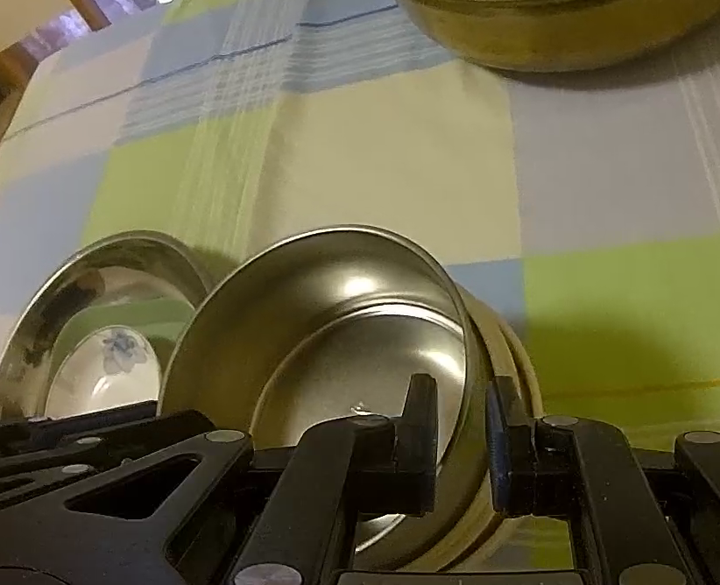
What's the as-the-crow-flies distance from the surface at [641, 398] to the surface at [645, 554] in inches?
Close to 8.7 in.
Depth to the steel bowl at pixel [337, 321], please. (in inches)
Depth: 8.6 in.
